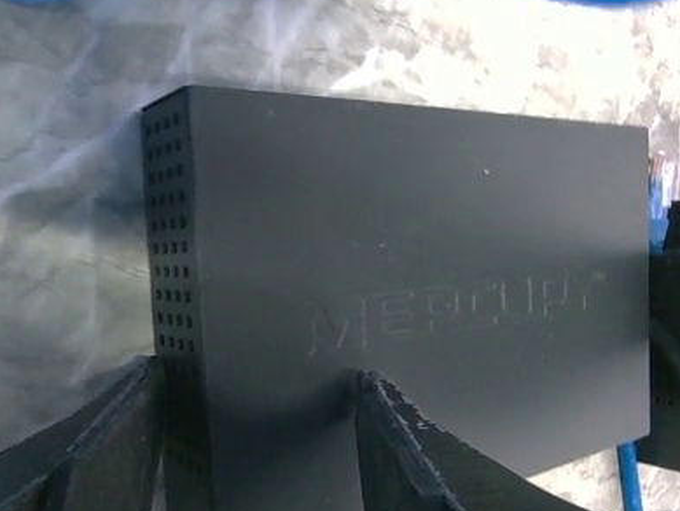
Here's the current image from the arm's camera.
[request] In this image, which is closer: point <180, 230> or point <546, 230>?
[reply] point <180, 230>
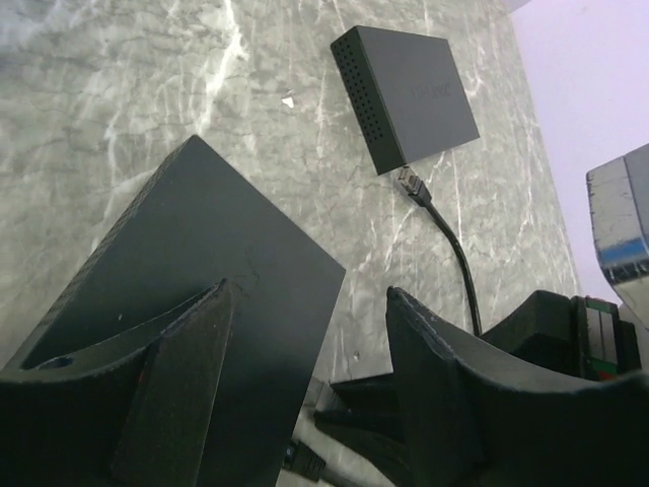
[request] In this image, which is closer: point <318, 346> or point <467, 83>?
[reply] point <318, 346>
